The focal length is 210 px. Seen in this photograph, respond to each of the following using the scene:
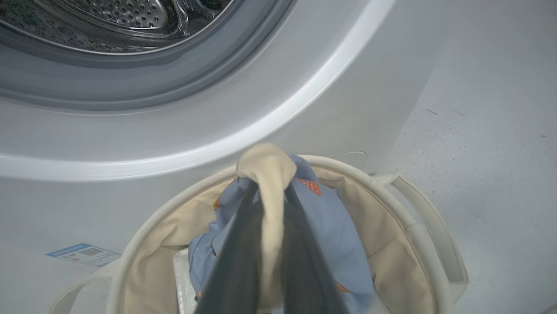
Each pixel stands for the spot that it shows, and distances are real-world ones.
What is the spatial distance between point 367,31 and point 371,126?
15.3 centimetres

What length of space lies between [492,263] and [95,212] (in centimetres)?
63.9

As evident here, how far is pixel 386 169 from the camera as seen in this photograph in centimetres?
49.8

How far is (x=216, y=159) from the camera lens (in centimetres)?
27.0

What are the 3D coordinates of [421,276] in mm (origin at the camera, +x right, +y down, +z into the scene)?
(127, 106, 190)

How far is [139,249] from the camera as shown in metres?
0.254

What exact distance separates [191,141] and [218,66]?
102 mm

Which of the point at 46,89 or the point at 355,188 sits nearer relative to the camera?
the point at 46,89

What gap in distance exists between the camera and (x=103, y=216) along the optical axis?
0.287 meters

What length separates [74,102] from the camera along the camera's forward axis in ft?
0.580

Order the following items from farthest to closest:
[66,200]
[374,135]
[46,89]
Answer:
[374,135] > [66,200] > [46,89]

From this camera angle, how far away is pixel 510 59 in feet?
2.239

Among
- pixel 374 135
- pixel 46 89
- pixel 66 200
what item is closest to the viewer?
pixel 46 89

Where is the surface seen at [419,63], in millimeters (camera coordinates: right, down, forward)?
(163, -108, 242)

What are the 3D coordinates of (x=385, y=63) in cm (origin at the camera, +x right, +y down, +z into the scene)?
(11.4, -10.0, 22.5)

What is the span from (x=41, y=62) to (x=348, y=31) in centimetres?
27.5

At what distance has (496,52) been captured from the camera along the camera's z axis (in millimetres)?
708

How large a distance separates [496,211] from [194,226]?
0.571 meters

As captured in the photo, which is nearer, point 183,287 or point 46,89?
point 46,89

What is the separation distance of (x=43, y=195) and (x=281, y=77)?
0.289 metres

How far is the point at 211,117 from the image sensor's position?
239mm

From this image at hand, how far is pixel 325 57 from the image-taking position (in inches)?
8.63

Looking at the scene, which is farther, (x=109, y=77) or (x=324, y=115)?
(x=324, y=115)
